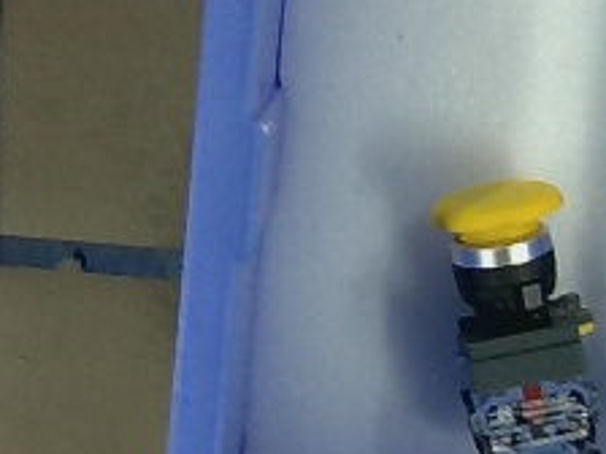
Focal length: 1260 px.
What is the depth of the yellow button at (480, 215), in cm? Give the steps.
Actual span ≈ 3.5 cm
Opposite edges: (437, 222), (560, 204)
Apparent span = √((560 - 437)² + (222 - 204)²) = 124 px
Depth = focal length × actual span / apparent span = 1260 × 3.5 / 124 = 35.6 cm
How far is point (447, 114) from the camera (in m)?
0.375
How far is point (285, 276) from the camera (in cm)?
37.8
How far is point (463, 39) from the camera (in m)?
0.373
